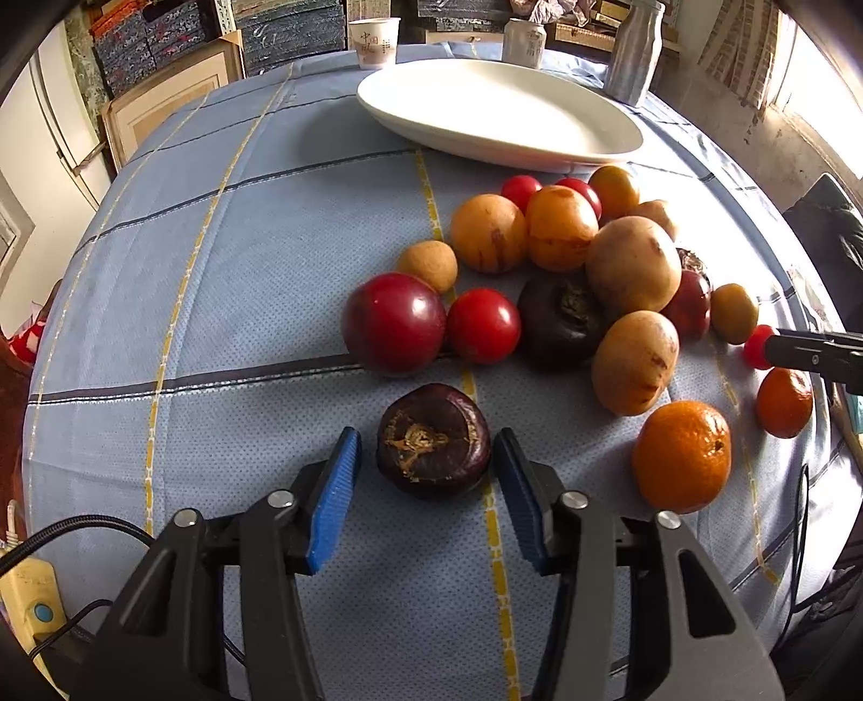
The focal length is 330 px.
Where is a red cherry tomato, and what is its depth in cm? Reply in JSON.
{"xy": [484, 324], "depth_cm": 12.2}
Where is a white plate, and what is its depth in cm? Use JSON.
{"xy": [499, 112], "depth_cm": 24.3}
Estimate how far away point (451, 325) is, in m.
0.126
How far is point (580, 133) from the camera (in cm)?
23.6
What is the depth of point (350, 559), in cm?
10.4
